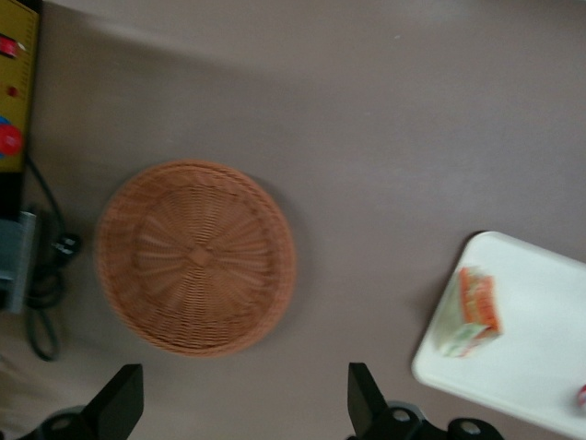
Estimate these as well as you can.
3D dist the surface at (x=196, y=196) to the surface at (x=451, y=145) = 389 mm
the surface at (x=427, y=167) z-depth = 534 mm
the surface at (x=211, y=142)–the surface at (x=214, y=18) distance = 179 mm
measured depth of the surface at (x=451, y=145) = 529 mm
distance camera to the surface at (x=214, y=18) = 528 mm
